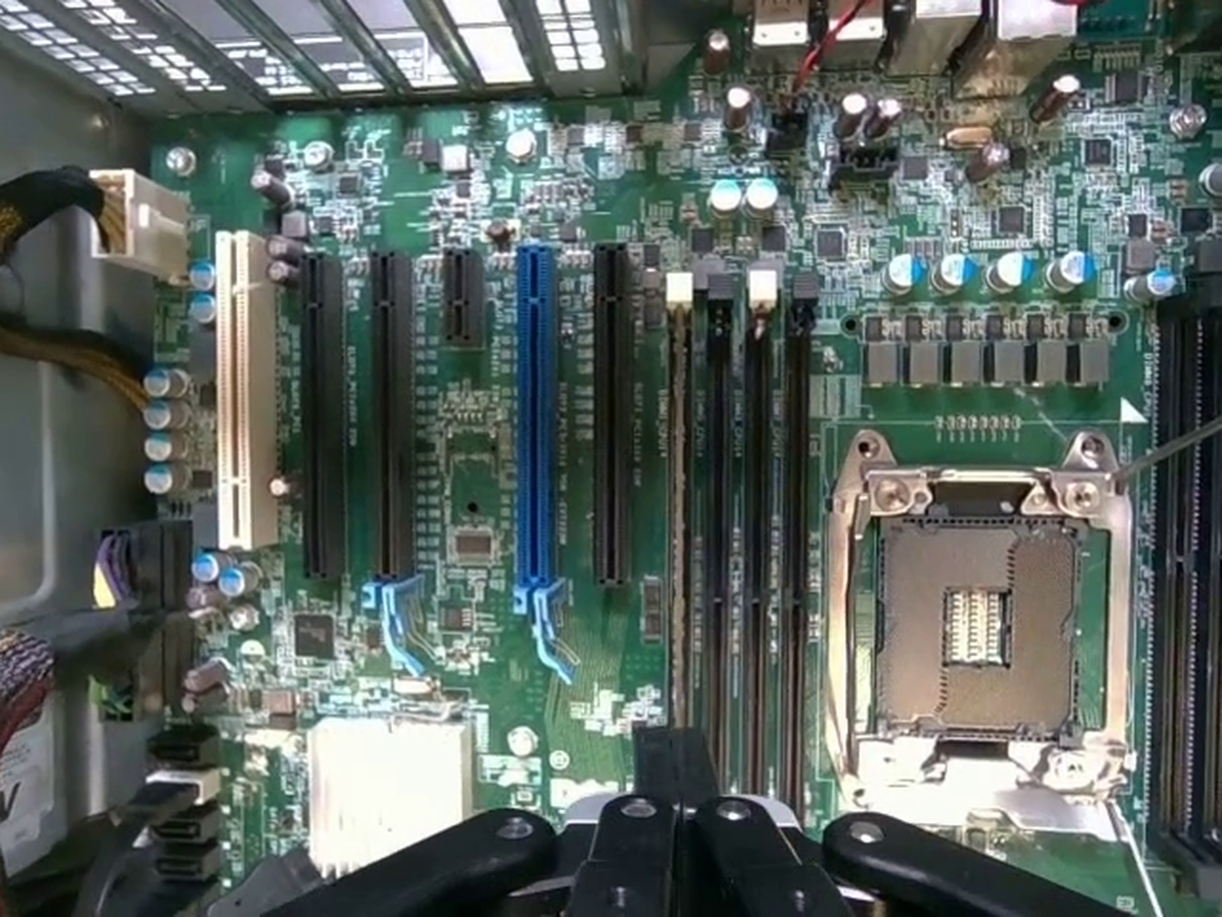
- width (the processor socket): 3 inches
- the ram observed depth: 8 inches
